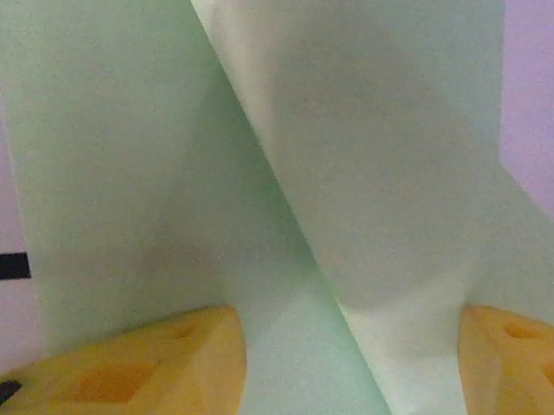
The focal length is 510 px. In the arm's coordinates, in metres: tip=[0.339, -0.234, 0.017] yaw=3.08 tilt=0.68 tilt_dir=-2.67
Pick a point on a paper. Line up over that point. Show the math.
Paper: pixel (414, 222)
Spot straight below the gripper: (328, 317)
Error right in the picture ≈ 0.013 m
Error up in the picture ≈ 0.020 m
Picture right, in the arm's axes = (cos(yaw), sin(yaw)) = (cos(3.08), sin(3.08)) = (-0.998, 0.062)
Picture up, in the arm's axes = (-sin(yaw), cos(yaw)) = (-0.062, -0.998)
Move = error right × picture right + error up × picture up = 0.013 × (-0.998, 0.062) + 0.020 × (-0.062, -0.998) = (-0.014, -0.019) m
New position = tip + move = (0.339, -0.234) + (-0.014, -0.019) = (0.325, -0.253) m
Distance to move = √((-0.014)² + (-0.019)²) = 0.024 m
Lined up to begin with (within 0.02 m)? 0.024 ≥ 0.02, so no
